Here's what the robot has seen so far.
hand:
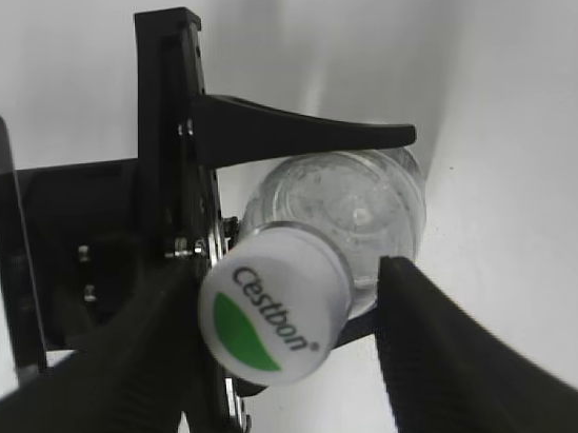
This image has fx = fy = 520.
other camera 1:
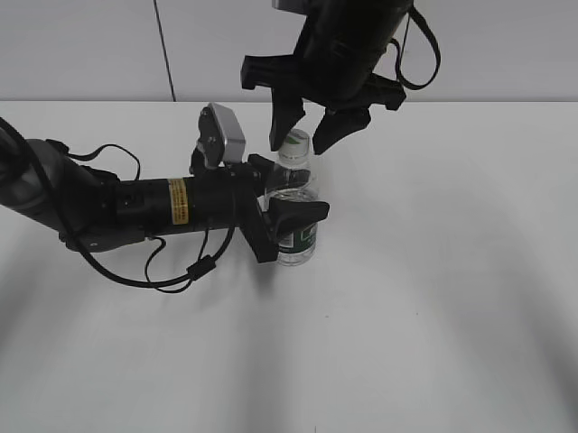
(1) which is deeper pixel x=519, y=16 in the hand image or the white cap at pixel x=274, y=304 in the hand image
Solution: Pixel x=519, y=16 in the hand image
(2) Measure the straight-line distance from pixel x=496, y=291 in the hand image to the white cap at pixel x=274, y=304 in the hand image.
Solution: About 19.6 cm
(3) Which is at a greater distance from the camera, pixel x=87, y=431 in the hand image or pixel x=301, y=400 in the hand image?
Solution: Pixel x=301, y=400 in the hand image
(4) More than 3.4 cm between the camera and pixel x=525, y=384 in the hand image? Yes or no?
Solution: Yes
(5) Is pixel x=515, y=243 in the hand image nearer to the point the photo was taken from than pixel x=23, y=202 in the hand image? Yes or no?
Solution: No
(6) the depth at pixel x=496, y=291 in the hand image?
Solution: About 26.8 cm
